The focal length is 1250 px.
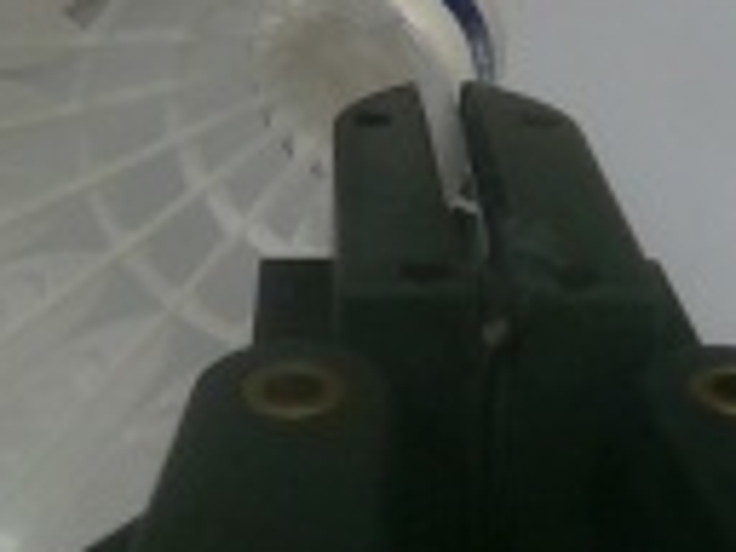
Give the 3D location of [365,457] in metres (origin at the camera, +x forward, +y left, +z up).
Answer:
(0.069, 0.000, -0.010)

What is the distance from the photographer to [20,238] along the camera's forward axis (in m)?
0.156

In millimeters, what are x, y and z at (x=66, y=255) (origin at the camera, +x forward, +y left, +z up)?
(156, 38, 3)

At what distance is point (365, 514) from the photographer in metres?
0.065

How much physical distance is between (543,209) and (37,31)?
0.090 meters

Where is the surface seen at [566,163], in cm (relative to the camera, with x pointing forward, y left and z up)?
(9.9, -1.6, 0.9)

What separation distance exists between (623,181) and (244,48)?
103 mm

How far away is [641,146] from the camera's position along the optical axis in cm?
24.3

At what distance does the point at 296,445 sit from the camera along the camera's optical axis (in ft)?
0.230

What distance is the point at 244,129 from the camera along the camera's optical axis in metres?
0.160

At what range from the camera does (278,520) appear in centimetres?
6.4

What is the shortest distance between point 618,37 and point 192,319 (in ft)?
0.439

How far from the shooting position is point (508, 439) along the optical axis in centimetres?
8.0

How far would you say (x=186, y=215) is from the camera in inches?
6.26

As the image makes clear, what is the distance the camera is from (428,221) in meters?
0.090

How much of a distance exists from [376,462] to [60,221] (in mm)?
98

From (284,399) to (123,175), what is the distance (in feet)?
0.295
